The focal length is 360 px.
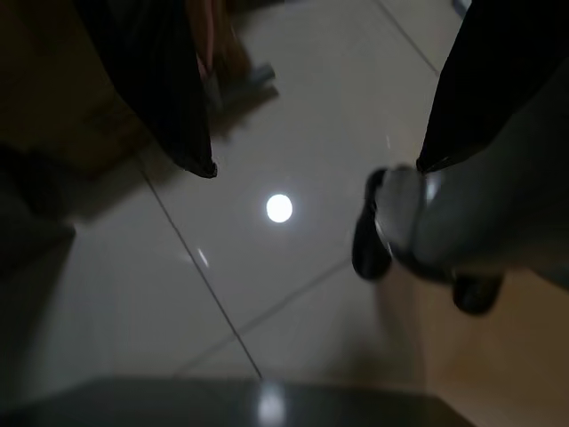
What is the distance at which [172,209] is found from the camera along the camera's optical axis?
24.72 inches

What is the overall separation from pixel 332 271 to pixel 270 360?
0.593ft

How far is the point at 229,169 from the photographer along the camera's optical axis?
0.624 metres

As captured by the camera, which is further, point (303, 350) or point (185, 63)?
point (303, 350)

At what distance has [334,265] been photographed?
0.613 metres

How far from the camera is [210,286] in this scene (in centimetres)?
61.5

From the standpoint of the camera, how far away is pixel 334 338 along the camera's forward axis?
1.968ft

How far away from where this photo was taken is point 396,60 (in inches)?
25.09

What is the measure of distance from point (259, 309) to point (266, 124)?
1.032ft

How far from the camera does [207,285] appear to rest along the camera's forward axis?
0.614 meters

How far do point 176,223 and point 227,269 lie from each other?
0.391ft

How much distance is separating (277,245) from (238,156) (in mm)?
167

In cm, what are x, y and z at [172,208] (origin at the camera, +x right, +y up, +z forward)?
(-19.7, 0.2, 62.8)

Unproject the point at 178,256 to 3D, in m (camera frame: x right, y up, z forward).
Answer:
(-0.184, -0.081, 0.621)

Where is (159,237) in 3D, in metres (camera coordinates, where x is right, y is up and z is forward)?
(-0.218, -0.050, 0.628)

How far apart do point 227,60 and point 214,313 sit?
1.349 ft

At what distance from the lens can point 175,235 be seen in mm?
626

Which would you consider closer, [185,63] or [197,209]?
[185,63]

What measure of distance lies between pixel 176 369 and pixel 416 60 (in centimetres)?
67.8

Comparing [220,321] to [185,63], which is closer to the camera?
[185,63]

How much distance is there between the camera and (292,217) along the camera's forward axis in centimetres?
62.3
